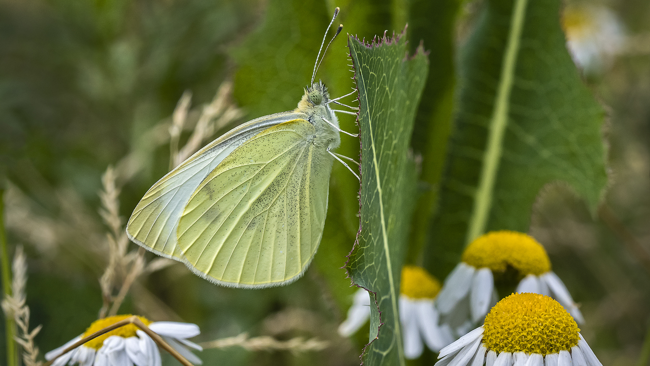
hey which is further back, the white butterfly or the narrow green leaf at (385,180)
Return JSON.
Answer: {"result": "white butterfly"}
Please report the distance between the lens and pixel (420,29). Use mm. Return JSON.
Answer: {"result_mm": 106}
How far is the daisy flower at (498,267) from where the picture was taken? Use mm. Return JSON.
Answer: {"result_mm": 85}
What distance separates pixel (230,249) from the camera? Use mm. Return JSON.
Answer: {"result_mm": 103}
